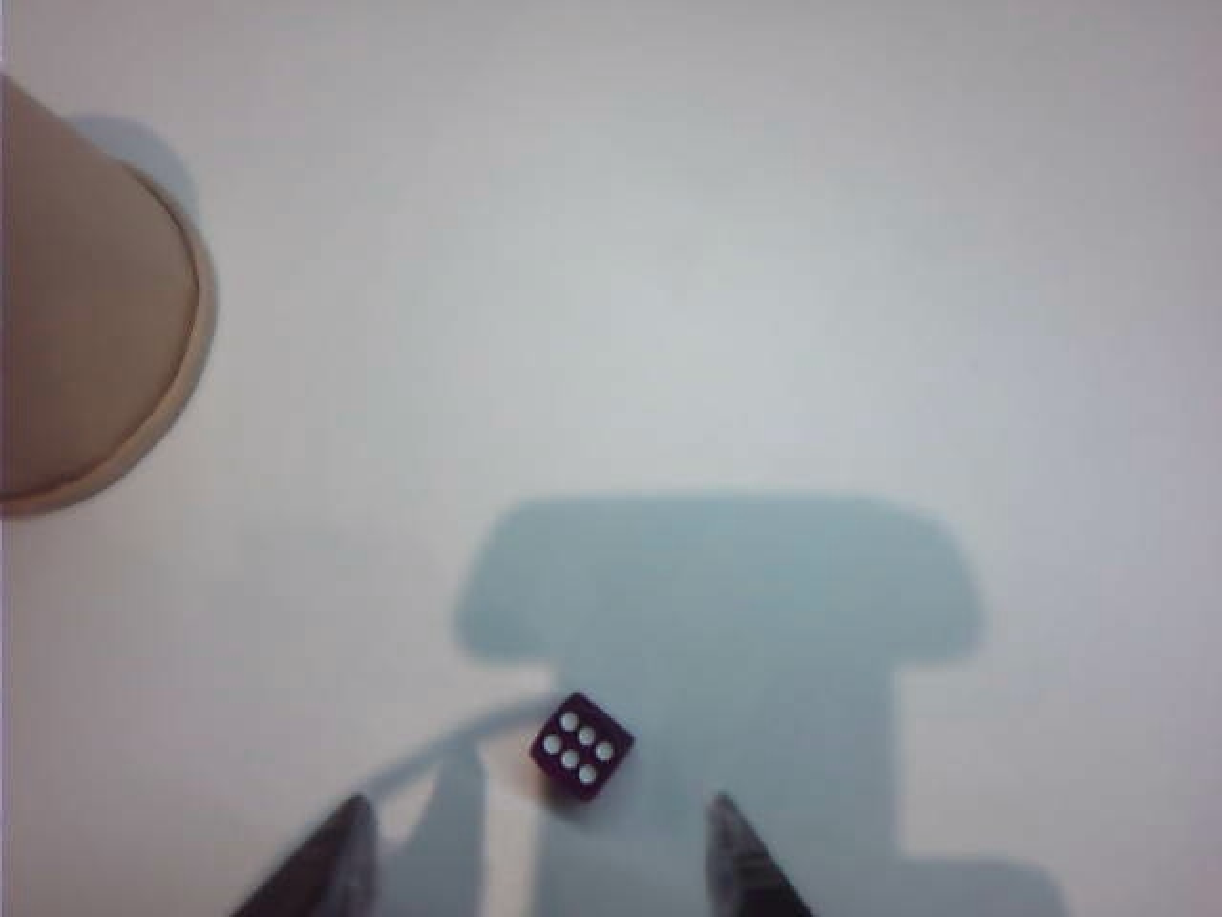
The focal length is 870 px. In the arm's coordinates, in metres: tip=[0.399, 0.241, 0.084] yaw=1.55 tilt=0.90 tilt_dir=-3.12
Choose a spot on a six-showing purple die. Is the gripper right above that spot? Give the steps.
Six-showing purple die: pixel (579, 746)
Going straight down, the gripper lands at: (572, 789)
Error right in the image ~ 0.001 m
Error up in the image ~ 0.005 m
Image right, in the arm's axes = (cos(yaw), sin(yaw)) = (cos(1.55), sin(1.55)) = (0.021, 1.000)
Image up, in the arm's axes = (-sin(yaw), cos(yaw)) = (-1.000, 0.021)
Move = error right * image right + error up * image up = 0.001 * (0.021, 1.000) + 0.005 * (-1.000, 0.021) = (-0.005, 0.001) m
Goal = tip + move = (0.399, 0.241) + (-0.005, 0.001) = (0.394, 0.242) m
Length of the move = sqrt((-0.005)**2 + 0.001**2) = 0.005 m
Lined up (within 0.02 m)? 0.005 < 0.02, so yes
